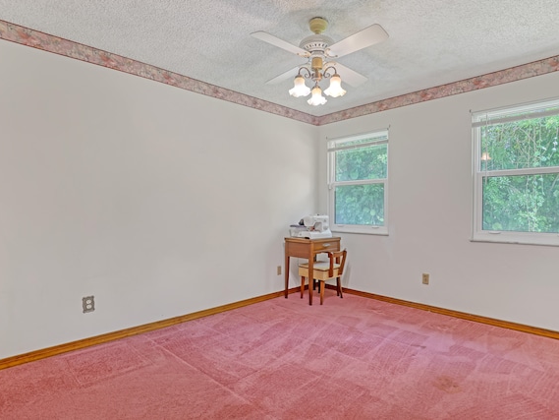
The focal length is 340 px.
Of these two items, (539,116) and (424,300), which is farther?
(424,300)

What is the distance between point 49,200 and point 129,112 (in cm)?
96

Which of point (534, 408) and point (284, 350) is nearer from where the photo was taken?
point (534, 408)

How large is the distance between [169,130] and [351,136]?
223cm

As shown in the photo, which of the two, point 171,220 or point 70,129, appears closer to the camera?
point 70,129

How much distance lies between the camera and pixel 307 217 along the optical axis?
4019mm

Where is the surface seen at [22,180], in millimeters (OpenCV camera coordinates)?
(-1824, -209, 2413)

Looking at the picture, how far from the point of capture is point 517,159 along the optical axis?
9.89ft

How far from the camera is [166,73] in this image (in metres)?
3.13

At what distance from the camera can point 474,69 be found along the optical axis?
305 cm

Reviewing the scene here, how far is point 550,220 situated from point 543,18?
1.62 m

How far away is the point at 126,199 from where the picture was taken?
291 centimetres

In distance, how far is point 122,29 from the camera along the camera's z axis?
2413 mm

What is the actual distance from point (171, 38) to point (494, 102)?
9.46ft

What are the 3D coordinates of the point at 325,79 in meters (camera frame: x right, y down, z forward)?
(0.43, -1.23, 3.15)

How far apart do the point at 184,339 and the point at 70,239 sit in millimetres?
1195

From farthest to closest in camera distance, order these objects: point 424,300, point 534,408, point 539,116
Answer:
1. point 424,300
2. point 539,116
3. point 534,408

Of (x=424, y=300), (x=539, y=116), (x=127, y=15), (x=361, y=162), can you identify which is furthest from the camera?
(x=361, y=162)

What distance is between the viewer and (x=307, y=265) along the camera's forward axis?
12.8ft

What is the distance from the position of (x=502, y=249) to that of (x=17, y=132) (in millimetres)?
4053

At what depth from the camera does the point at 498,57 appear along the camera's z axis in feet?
9.16

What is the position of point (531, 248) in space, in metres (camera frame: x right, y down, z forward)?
(2.20, 0.33, 2.90)

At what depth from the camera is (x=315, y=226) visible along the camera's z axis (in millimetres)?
4021
